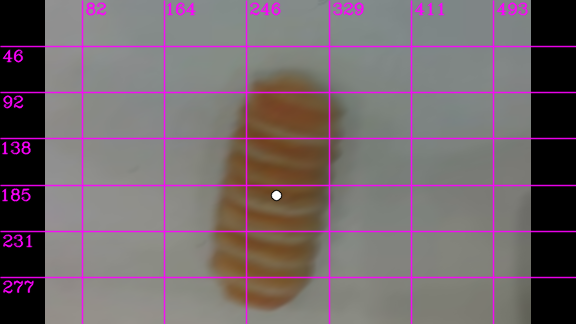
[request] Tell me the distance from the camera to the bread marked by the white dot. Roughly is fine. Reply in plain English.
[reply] Roughly 41 centimetres from the viewpoint.
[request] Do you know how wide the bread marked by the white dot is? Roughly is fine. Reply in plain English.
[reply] Looks like 6 centimetres.
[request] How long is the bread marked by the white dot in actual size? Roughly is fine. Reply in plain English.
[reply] Around 15 centimetres long.
